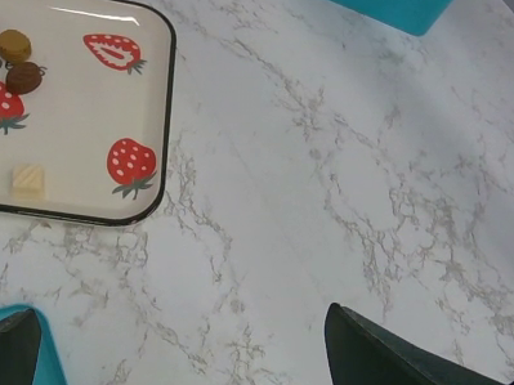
jaw tips to the tray at (95, 113) forward along the tool axis (centimetres) = 32.9
the tray at (95, 113) left-right relation to gripper = left
